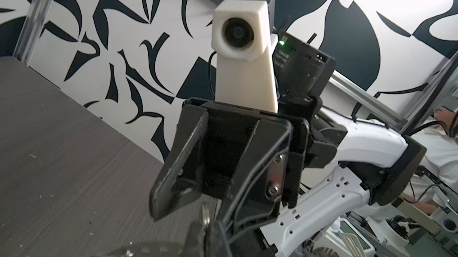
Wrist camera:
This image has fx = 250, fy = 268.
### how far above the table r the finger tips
0.335 m.

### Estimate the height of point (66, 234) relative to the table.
0.000 m.

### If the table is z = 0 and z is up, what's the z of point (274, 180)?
0.337 m.

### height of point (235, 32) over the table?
0.400 m.

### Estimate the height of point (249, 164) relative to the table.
0.348 m.

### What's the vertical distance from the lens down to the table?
0.401 m.

